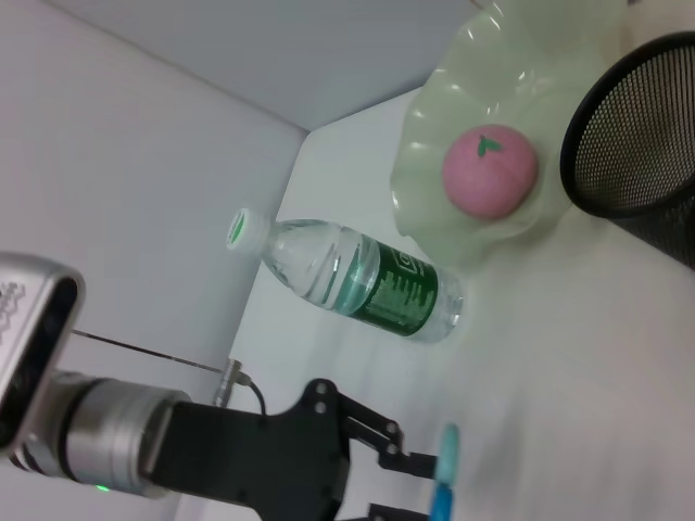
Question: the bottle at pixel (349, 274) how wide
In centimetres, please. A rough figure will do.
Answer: Approx. 6 cm

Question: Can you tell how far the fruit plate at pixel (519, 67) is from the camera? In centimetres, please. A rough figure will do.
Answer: Approx. 51 cm

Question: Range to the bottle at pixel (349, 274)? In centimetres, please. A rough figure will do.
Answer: Approx. 44 cm

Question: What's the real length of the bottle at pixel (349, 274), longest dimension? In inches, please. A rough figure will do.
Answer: Approx. 7 in

